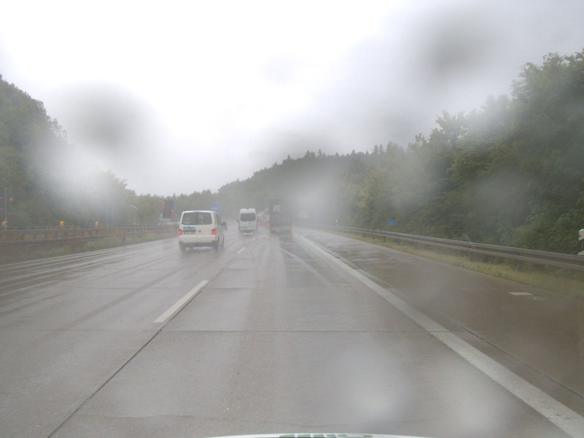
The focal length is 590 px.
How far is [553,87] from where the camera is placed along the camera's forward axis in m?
23.1

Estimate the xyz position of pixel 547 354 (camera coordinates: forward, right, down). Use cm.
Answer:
(692, 300, 152)

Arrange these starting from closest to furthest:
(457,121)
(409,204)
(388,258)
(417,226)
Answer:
1. (388,258)
2. (457,121)
3. (417,226)
4. (409,204)

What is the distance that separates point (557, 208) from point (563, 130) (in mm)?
3008

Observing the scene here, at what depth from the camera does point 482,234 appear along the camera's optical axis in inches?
1208

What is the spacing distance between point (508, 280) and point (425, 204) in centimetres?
2387

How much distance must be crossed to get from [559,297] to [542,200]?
13.9m

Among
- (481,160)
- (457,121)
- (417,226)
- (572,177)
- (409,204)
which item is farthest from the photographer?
(409,204)

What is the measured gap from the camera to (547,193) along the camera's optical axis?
81.9ft

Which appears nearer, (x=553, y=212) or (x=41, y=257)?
(x=553, y=212)

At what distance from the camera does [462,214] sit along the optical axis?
115ft

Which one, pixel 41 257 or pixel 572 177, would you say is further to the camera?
pixel 41 257

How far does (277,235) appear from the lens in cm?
6702

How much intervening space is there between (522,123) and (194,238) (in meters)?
14.9

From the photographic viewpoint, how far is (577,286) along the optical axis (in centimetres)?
1254

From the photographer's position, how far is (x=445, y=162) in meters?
38.2

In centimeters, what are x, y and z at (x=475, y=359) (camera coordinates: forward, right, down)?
(675, 210, 154)

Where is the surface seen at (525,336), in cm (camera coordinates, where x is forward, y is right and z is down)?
(792, 314, 150)

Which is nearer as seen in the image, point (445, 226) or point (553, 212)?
point (553, 212)

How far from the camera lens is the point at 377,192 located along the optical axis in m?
62.2

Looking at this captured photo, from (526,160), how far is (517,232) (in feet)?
9.56

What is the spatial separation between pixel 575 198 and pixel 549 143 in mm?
2497

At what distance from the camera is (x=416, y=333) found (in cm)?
798
